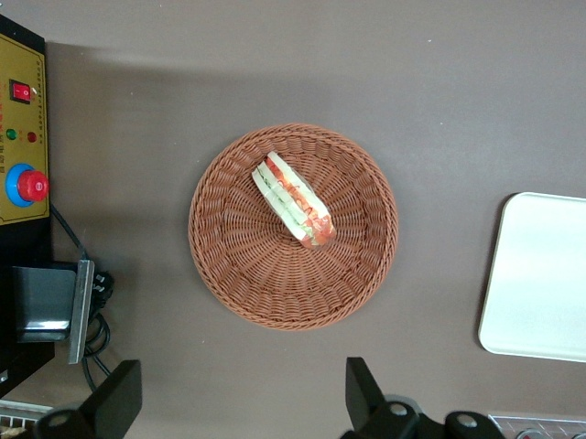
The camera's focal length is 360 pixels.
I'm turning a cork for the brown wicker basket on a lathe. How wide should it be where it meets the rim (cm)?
27.6
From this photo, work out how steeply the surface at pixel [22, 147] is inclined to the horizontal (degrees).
88
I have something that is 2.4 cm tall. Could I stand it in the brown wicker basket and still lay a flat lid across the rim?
Yes
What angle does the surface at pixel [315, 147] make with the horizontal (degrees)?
65
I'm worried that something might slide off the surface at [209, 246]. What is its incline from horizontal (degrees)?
56
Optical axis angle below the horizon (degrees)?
83
